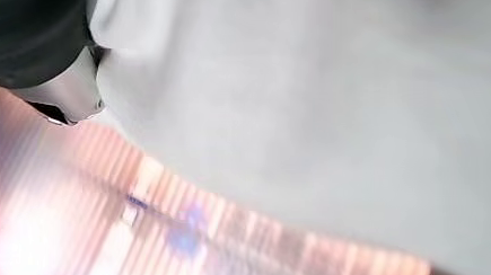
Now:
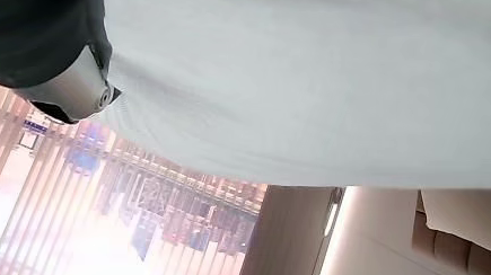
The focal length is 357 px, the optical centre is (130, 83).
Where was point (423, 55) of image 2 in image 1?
out of view
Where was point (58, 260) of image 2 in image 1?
out of view
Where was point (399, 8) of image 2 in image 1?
out of view
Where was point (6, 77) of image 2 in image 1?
on the gripper
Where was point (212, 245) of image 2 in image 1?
out of view
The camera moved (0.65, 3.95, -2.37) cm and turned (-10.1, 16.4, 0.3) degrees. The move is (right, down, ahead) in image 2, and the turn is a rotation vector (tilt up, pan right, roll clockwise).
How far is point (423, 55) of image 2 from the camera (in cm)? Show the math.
Same point in image 1: out of view, so can't triangulate
Estimated depth ≈ 9.1 cm
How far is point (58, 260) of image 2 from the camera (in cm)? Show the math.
Same point in image 1: out of view, so can't triangulate
Estimated depth ≈ 146.7 cm
